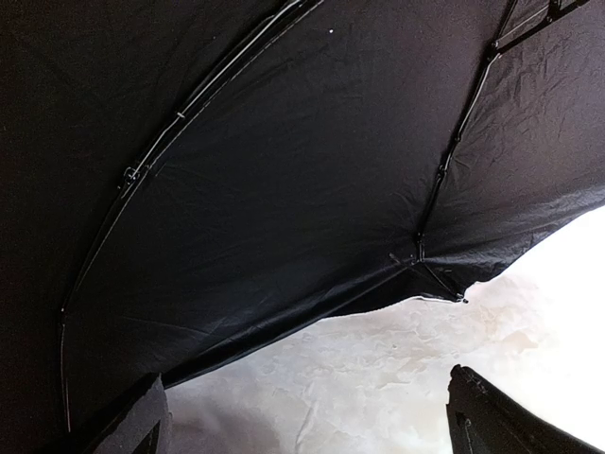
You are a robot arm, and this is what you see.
- the spot at (291, 421) z-depth: 21.4 cm
- d(the spot at (319, 429), the spot at (335, 268)): 14.4 cm
- the spot at (245, 309) observed depth: 26.1 cm
